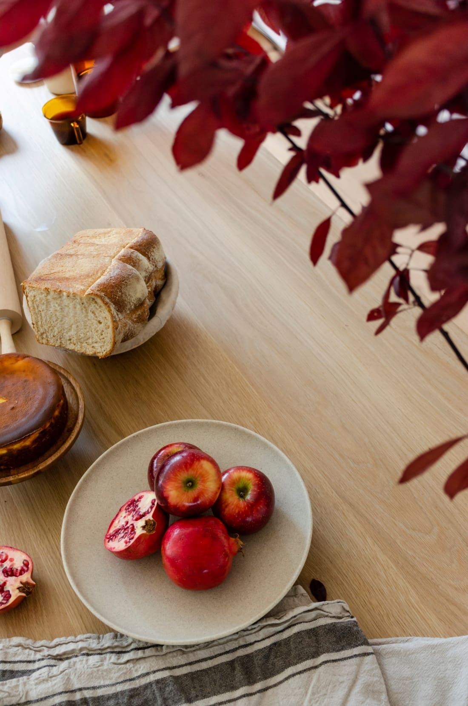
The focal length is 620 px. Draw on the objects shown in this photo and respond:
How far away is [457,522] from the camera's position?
2.54 ft

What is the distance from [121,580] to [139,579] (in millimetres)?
21

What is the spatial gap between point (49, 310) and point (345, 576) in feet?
1.81

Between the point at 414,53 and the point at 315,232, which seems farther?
the point at 315,232

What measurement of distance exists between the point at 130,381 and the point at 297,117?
69 centimetres

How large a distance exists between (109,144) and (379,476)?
97 cm

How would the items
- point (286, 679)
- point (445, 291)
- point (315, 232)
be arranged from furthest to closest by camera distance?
point (286, 679), point (315, 232), point (445, 291)

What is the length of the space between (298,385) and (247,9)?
73 cm

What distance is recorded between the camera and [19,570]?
0.74 metres

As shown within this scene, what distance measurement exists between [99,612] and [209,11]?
2.03ft

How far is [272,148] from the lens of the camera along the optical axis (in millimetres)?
1369

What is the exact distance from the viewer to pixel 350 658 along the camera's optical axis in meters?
0.66

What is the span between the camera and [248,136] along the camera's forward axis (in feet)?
1.11

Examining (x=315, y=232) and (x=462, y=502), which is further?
(x=462, y=502)

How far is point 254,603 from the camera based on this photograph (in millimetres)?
674

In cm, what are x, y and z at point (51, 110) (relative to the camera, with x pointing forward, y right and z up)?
(138, -41, 54)

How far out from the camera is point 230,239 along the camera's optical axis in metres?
1.15

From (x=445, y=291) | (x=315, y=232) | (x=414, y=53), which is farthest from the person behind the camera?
(x=315, y=232)

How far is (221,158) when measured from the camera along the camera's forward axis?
1.33 meters

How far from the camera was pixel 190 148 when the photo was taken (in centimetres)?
29

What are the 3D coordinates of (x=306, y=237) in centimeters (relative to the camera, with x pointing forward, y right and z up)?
(113, 13, 21)

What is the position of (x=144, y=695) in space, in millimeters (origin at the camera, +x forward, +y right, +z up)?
(646, -93, -359)

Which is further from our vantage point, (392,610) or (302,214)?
(302,214)
